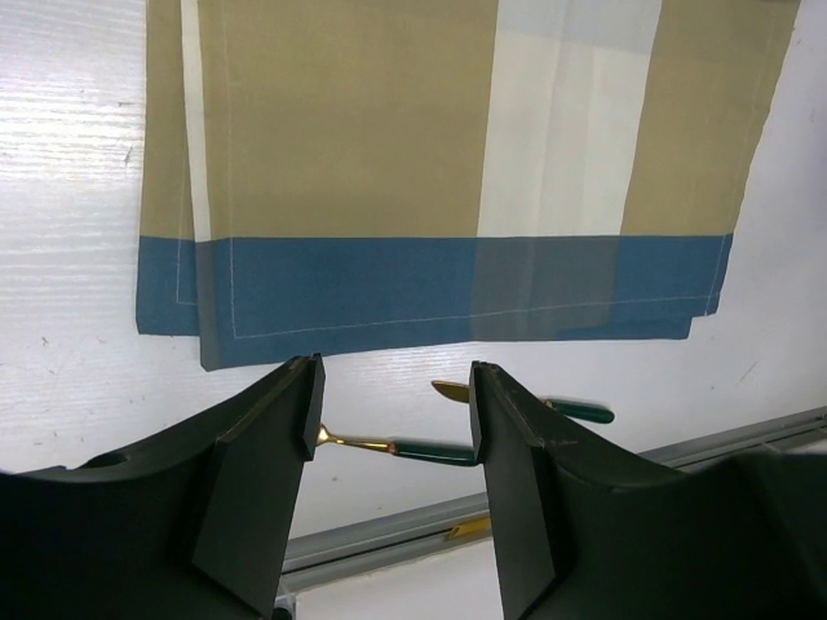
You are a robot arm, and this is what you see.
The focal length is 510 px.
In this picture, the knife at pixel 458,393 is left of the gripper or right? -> Right.
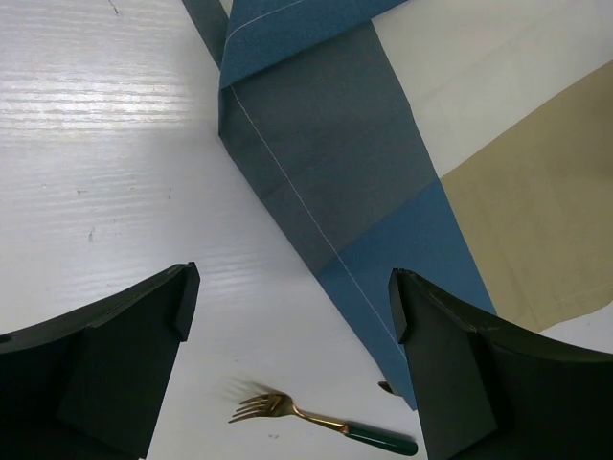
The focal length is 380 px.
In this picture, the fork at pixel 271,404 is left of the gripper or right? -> Left.
